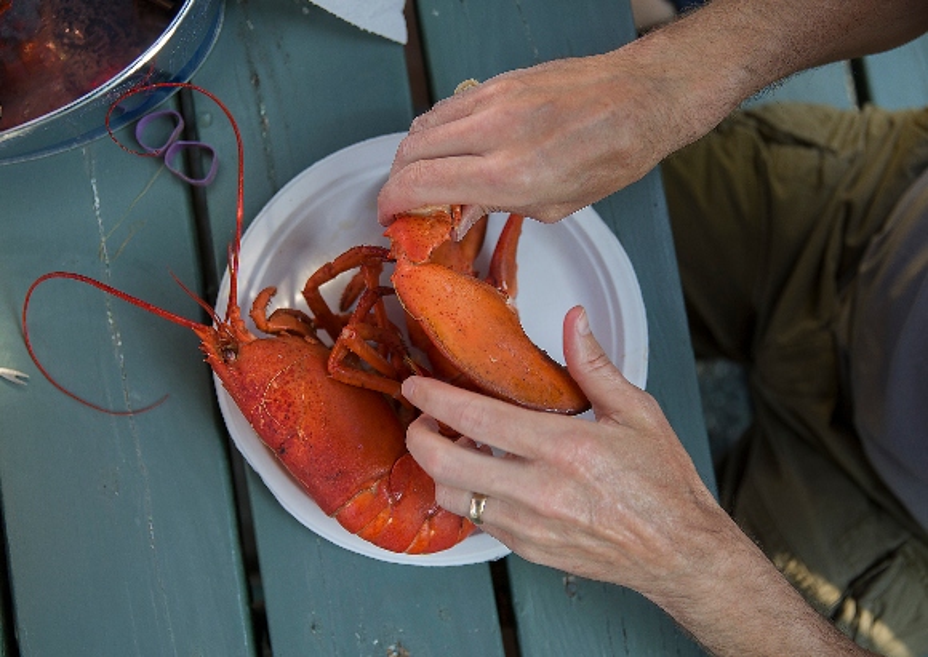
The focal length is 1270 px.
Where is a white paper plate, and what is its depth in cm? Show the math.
Location: (352, 221)
Edges: (218, 301), (640, 298)
Span in pixels = √((640 - 218)² + (301 - 298)²) = 422 px
True span ≈ 22.5 cm
Distance = focal length × true span / span in pixels = 1270 × 22.5 / 422 = 67.7 cm
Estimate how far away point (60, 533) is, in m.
0.673
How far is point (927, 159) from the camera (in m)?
0.754
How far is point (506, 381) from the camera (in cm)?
57.1
